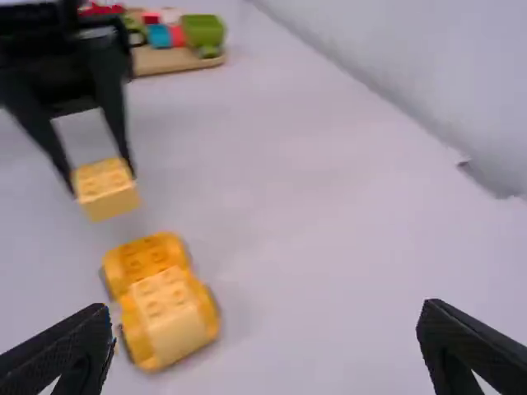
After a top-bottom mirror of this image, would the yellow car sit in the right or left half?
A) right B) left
B)

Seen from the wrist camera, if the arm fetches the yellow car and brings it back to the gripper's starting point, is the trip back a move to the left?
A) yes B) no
B)

